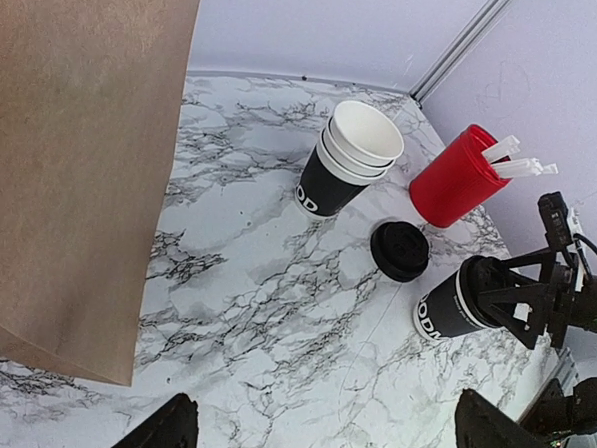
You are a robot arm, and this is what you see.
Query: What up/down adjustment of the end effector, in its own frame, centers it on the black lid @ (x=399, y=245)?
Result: Down 111 millimeters.
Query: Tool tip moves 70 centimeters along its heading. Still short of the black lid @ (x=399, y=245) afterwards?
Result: No.
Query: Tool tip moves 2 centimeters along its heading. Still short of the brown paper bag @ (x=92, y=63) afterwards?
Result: Yes.
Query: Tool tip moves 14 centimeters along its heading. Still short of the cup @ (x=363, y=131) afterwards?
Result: Yes.
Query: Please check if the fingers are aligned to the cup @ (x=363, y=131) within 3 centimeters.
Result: No.
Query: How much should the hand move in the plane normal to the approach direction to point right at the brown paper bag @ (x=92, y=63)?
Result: Left 75 millimeters / up 104 millimeters.
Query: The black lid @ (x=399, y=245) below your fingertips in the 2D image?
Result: No.
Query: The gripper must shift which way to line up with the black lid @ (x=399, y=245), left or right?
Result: Right.
